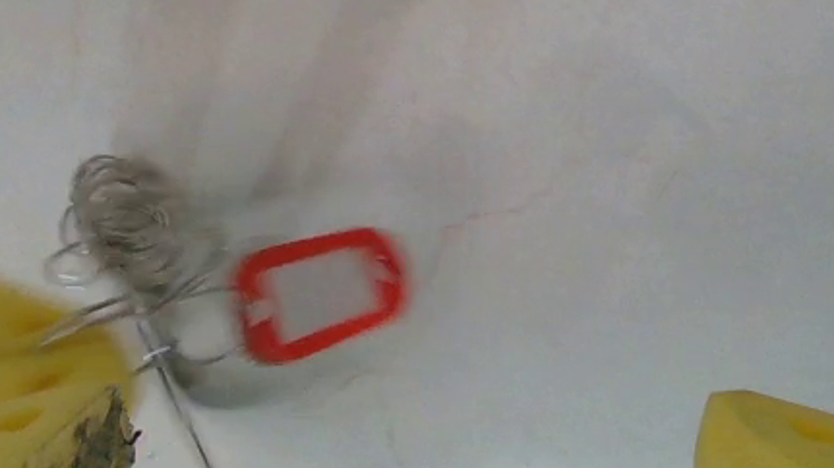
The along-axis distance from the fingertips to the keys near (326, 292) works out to 105 mm.
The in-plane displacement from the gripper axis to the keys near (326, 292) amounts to 24 mm left and 61 mm down.
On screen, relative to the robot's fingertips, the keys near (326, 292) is higher.
